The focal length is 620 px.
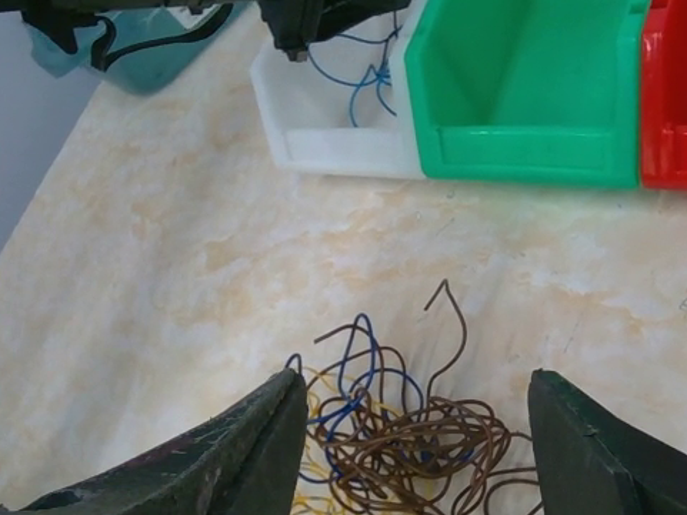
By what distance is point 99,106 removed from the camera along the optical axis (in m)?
0.707

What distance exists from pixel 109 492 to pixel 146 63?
59.4 centimetres

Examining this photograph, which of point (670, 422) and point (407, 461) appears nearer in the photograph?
point (670, 422)

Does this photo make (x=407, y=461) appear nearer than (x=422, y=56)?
Yes

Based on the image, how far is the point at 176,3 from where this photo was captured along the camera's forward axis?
12.21 inches

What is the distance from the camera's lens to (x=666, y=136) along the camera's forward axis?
25.1 cm

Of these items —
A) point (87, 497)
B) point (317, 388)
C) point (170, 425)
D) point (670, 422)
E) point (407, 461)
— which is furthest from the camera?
point (170, 425)

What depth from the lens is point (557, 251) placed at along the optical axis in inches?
12.21

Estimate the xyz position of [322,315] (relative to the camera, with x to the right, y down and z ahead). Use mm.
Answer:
(-12, 36, 386)

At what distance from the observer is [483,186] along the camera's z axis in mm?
358

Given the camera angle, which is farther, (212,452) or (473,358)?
(473,358)

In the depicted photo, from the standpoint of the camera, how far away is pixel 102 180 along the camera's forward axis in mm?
627

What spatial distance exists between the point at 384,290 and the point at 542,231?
0.324 feet

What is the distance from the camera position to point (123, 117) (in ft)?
2.166

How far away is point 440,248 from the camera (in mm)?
356

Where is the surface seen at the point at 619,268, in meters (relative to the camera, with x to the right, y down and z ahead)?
(0.135, 0.005, 0.286)

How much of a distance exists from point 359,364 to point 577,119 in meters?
0.186

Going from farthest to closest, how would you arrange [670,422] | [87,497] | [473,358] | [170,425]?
[170,425] > [473,358] > [670,422] > [87,497]

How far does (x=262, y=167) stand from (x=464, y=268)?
0.212 metres

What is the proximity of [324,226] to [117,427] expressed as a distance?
0.671 ft

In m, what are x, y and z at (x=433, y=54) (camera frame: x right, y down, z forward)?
(0.048, -0.106, 0.325)

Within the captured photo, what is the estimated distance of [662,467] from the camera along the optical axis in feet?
0.259

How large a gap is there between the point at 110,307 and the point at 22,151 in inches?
11.79
